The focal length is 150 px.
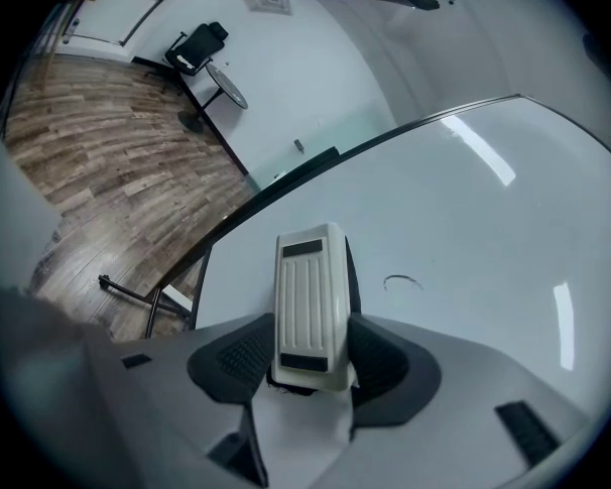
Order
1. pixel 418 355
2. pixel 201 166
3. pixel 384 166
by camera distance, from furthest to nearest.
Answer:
pixel 201 166 > pixel 384 166 > pixel 418 355

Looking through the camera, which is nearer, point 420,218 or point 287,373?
point 287,373

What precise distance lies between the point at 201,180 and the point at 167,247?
0.879m

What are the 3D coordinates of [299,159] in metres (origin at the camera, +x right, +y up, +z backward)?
(-0.087, 1.242, -2.069)

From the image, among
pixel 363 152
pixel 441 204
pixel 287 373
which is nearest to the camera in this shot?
pixel 287 373

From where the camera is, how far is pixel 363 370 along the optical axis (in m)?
0.066

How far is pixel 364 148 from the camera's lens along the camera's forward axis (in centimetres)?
21.0

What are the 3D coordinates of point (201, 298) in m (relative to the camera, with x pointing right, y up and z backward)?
(-0.182, -0.095, -0.231)

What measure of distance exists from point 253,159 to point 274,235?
238.6cm

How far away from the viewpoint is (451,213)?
3.95 inches

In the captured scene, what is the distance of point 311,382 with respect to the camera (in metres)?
0.077

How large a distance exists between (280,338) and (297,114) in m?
2.445

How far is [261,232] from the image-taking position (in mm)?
229

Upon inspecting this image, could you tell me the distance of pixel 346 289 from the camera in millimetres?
97

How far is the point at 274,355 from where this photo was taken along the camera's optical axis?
0.293 ft

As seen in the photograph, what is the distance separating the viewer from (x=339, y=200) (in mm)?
178

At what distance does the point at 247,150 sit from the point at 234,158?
0.252 meters

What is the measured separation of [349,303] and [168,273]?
1.940 ft

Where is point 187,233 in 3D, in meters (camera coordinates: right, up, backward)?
(-0.960, 0.087, -1.068)

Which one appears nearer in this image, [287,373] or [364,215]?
[287,373]

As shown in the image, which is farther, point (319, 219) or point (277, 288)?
point (319, 219)

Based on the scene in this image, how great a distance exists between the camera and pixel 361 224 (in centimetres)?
14.5

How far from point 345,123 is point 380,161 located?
2.276 meters
